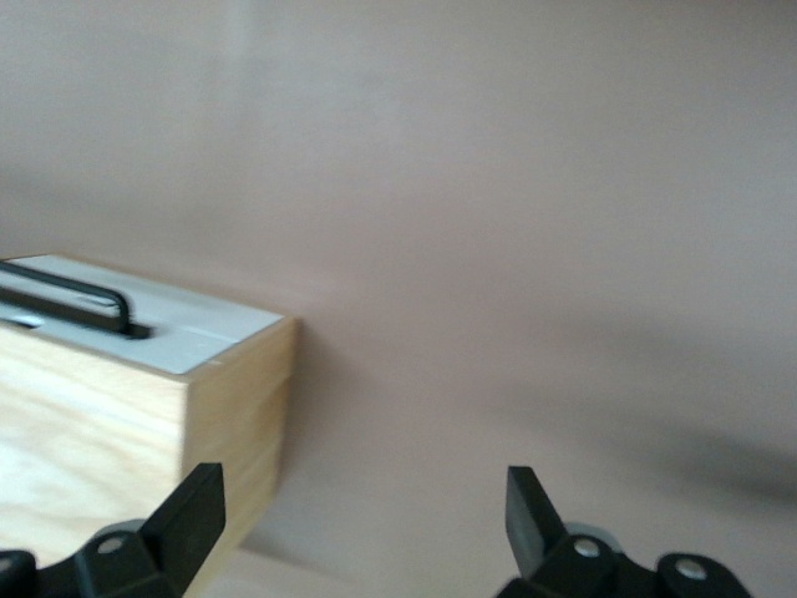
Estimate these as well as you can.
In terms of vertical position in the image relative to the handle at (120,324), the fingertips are further down.
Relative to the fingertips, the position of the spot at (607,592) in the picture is lower.
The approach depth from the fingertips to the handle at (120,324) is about 0.252 metres.
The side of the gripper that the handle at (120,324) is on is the left.
